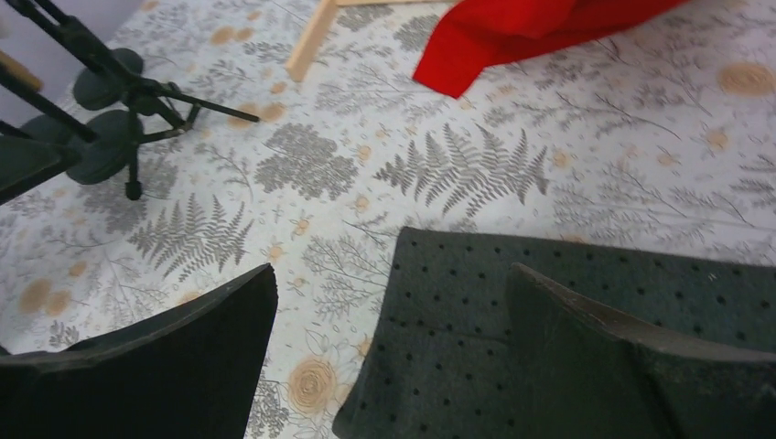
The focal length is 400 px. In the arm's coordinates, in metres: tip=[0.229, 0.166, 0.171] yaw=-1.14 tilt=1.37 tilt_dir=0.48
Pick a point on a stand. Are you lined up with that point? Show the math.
Stand: at (314, 36)
Spot straight below the gripper: (450, 346)
Gap right in the picture ~ -0.137 m
Gap up in the picture ~ 0.375 m
Picture right, in the arm's axes = (cos(yaw), sin(yaw)) = (cos(-1.14), sin(-1.14)) = (0.418, -0.909)
Picture up, in the arm's axes = (-sin(yaw), cos(yaw)) = (0.909, 0.418)
Move = gap right * picture right + gap up * picture up = -0.137 * (0.418, -0.909) + 0.375 * (0.909, 0.418) = (0.284, 0.281) m
Target = tip + move = (0.229, 0.166) + (0.284, 0.281) = (0.513, 0.447) m
Length of the move = sqrt(0.284**2 + 0.281**2) = 0.400 m
Lined up (within 0.02 m)? 0.400 >= 0.02, so no
